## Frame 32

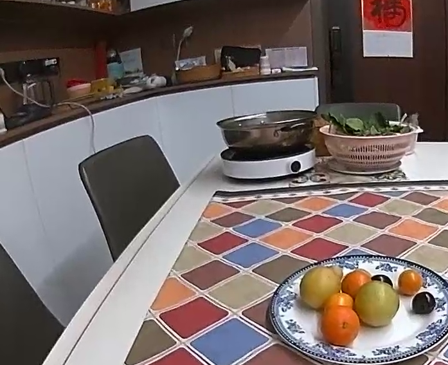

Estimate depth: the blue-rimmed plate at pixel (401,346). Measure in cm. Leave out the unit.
33
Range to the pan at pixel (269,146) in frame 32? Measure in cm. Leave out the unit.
97
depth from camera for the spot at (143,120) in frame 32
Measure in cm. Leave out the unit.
201
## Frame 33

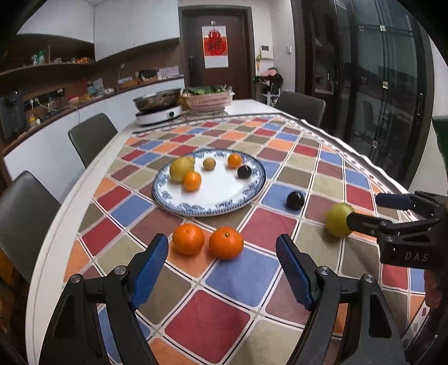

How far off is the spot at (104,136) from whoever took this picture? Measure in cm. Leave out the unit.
76
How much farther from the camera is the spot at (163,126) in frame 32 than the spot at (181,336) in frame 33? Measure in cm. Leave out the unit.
211
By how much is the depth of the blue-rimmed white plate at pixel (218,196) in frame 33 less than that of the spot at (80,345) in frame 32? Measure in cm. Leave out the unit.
16
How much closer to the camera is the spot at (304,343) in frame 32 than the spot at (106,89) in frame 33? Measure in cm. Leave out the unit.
117
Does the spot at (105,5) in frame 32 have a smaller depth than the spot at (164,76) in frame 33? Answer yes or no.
No
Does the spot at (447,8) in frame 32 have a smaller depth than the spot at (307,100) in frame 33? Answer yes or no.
No
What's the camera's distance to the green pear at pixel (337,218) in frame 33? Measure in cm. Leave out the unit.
19
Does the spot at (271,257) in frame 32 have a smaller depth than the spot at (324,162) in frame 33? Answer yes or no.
No
